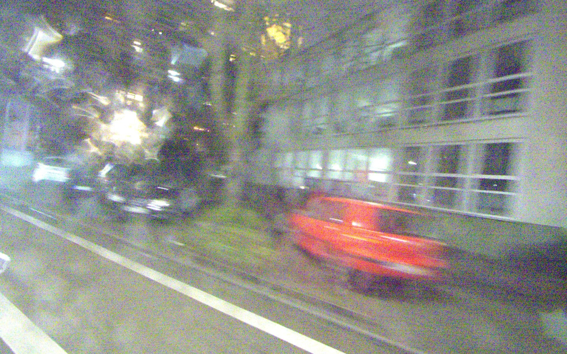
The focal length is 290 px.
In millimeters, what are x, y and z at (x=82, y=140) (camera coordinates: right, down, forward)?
(-15796, -3365, 22757)

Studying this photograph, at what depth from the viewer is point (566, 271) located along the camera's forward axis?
8173mm

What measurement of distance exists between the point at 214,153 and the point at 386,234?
11474mm

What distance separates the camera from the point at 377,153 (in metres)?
19.5

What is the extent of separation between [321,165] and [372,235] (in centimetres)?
1544

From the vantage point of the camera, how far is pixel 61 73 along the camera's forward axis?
15168 millimetres

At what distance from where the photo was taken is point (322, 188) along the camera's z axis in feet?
63.4

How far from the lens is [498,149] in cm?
1310

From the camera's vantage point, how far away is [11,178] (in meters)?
11.8

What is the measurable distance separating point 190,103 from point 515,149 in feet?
52.8

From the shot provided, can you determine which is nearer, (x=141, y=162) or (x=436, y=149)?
(x=436, y=149)

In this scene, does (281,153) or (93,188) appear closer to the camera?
(93,188)

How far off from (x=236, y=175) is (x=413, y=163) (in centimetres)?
1078

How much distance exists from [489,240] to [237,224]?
8.58m

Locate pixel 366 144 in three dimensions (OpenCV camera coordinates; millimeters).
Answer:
(4682, -2189, 16631)

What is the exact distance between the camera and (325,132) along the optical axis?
1974 cm

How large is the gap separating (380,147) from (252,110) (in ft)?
31.6

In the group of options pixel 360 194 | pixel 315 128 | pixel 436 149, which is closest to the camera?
pixel 436 149

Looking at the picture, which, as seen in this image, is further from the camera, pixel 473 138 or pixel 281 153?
pixel 281 153

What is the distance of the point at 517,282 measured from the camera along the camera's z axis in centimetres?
716

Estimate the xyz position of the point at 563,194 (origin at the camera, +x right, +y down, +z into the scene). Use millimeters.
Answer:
(11625, 376, 12165)

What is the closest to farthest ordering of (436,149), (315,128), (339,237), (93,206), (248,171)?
(339,237) < (93,206) < (436,149) < (315,128) < (248,171)

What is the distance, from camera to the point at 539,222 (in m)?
11.0
